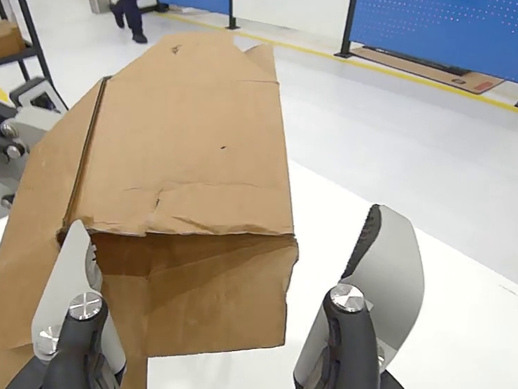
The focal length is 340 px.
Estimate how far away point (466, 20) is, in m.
2.108
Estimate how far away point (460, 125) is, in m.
1.956
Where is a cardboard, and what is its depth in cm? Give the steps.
Pixel: (474, 82)
Edge pixels: (352, 53), (494, 87)
Span in pixels = sqrt((494 - 352)^2 + (87 - 53)^2) = 146 px
Real span: about 109.6 cm
Distance = focal length * real span / span in pixels = 340 * 109.6 / 146 = 255.2 cm
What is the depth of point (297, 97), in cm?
231.3
